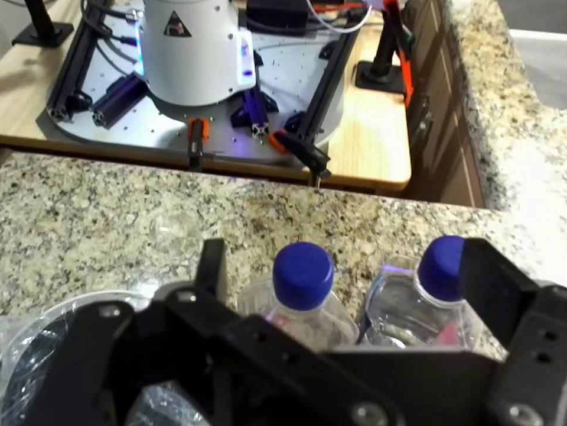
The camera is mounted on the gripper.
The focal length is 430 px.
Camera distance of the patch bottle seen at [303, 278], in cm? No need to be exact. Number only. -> 21
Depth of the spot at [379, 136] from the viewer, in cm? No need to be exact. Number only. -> 65
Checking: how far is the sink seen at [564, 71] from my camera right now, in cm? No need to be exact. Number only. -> 100
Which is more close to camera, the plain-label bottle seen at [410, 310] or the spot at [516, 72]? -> plain-label bottle seen at [410, 310]
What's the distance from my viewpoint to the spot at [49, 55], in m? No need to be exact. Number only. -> 0.73
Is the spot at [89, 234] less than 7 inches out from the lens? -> No.
